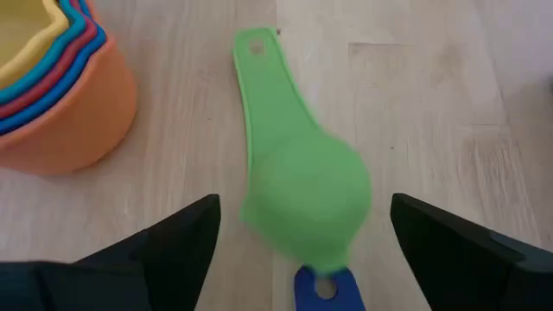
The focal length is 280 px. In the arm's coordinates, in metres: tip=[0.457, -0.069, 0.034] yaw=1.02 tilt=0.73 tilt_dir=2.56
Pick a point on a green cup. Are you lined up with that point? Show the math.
Green cup: at (302, 194)
Going straight down, the gripper lands at: (301, 211)
Error right in the image ≈ 0.001 m
Error up in the image ≈ 0.008 m
Image right, in the arm's axes = (cos(yaw), sin(yaw)) = (cos(1.02), sin(1.02)) = (0.523, 0.852)
Image up, in the arm's axes = (-sin(yaw), cos(yaw)) = (-0.852, 0.523)
Move = error right × image right + error up × image up = 0.001 × (0.523, 0.852) + 0.008 × (-0.852, 0.523) = (-0.006, 0.005) m
Goal = tip + move = (0.457, -0.069) + (-0.006, 0.005) = (0.451, -0.064) m
Distance to move = √((-0.006)² + 0.005²) = 0.008 m
Lined up (within 0.02 m)? 0.008 < 0.02, so yes
